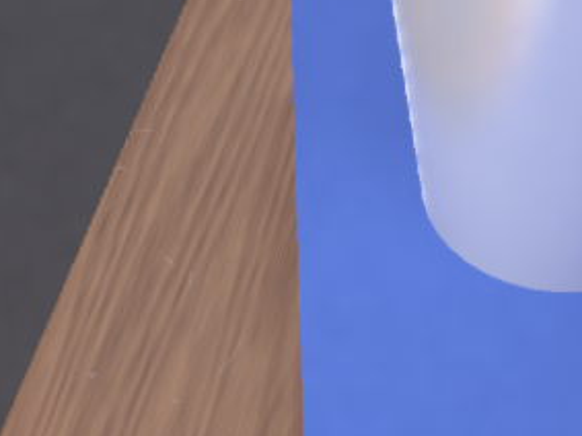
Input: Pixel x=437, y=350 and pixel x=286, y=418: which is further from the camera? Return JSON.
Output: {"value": "pixel x=286, y=418"}
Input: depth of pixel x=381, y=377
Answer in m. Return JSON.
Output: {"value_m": 0.297}
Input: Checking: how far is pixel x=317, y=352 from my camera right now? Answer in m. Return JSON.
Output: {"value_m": 0.301}
